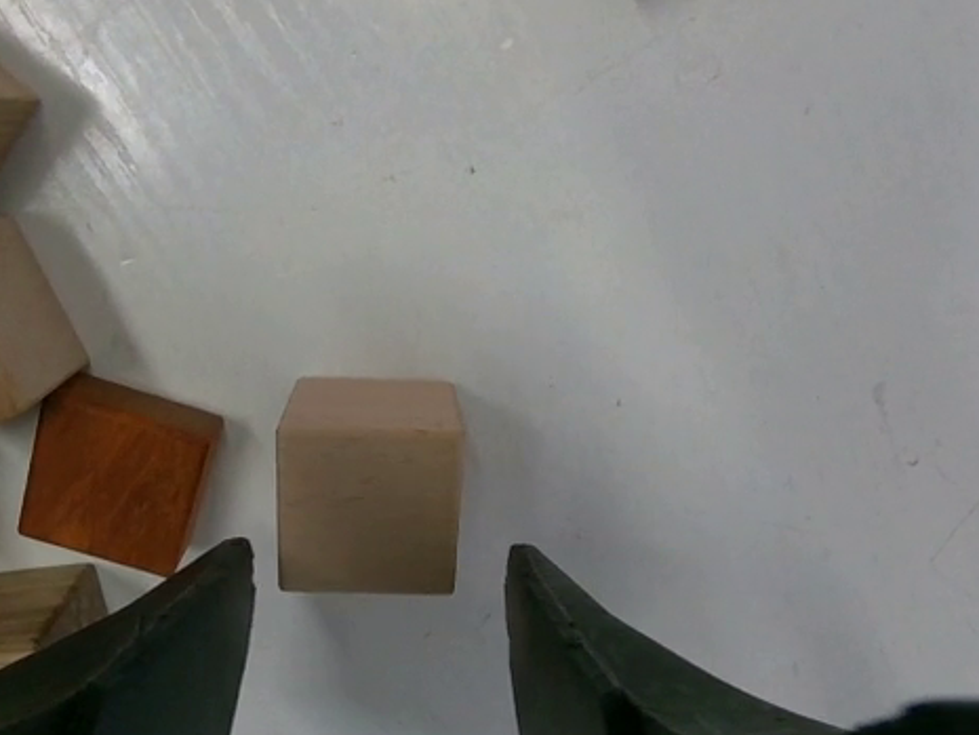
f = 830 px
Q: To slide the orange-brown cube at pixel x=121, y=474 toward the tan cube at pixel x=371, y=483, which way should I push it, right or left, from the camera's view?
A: right
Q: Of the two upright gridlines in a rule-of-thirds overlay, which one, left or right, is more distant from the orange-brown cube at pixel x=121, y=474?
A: right
